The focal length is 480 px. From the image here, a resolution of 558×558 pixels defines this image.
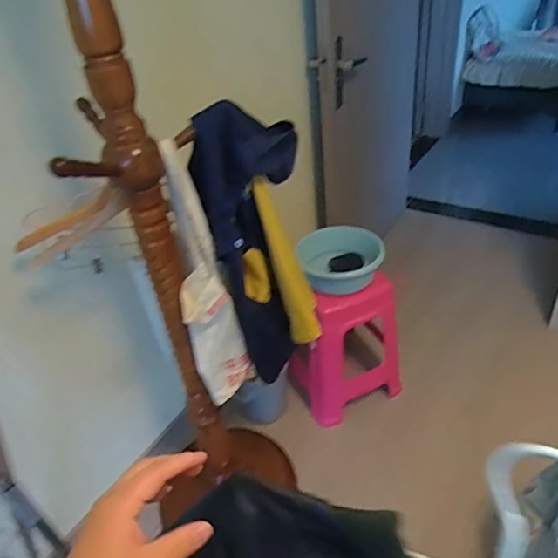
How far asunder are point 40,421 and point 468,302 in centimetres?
161.7

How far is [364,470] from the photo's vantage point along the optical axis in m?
1.531

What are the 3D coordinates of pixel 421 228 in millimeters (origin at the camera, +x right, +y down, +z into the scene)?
(680, -239, 2306)

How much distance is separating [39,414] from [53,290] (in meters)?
0.289

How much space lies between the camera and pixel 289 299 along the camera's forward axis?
922 millimetres

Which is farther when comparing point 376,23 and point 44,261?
point 376,23

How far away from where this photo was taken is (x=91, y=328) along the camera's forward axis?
1064 mm

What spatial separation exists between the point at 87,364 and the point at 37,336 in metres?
0.182

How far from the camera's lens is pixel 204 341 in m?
1.025

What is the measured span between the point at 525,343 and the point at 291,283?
1.226 meters

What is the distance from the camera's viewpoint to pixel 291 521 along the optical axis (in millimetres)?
342

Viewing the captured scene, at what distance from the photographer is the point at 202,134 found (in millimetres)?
853

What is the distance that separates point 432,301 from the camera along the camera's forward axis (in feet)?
6.696

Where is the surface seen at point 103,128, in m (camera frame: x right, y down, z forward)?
(-0.294, -0.252, 0.810)

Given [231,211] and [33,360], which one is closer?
[231,211]

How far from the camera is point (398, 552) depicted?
26.3cm

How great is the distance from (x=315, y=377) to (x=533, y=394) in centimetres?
72.1

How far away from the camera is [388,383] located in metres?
1.616

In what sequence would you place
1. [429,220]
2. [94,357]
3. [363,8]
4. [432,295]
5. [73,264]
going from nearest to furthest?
[73,264] < [94,357] < [363,8] < [432,295] < [429,220]

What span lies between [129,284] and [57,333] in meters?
0.177

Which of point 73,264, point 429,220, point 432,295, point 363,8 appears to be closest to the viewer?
point 73,264

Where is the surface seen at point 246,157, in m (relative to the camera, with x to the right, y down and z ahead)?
(-0.057, -0.212, 0.841)

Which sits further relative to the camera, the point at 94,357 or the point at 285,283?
the point at 94,357
